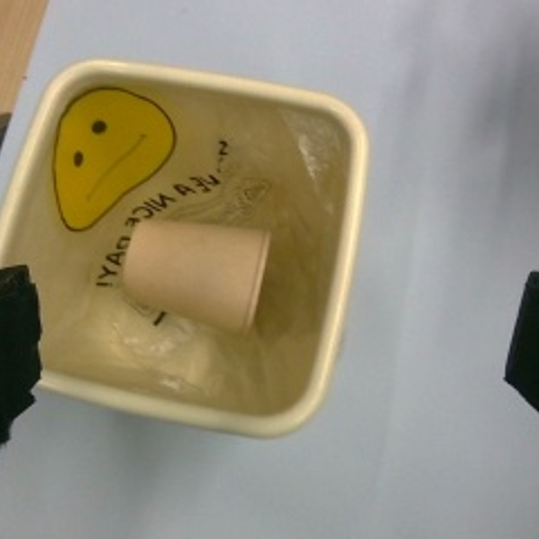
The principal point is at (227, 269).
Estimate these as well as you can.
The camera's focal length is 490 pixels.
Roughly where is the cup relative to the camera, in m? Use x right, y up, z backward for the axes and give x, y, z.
-0.018, -0.002, -0.285

